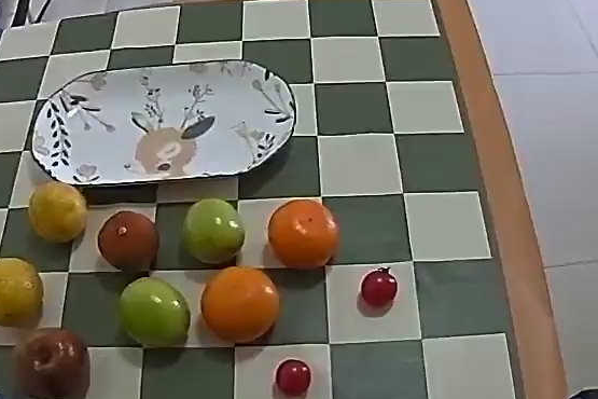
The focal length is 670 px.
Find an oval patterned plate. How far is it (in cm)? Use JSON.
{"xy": [83, 108], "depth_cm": 71.1}
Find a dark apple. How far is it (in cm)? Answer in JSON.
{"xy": [51, 366], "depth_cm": 49.8}
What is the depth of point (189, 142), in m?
0.676
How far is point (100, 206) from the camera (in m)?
0.648
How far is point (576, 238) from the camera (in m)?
1.430
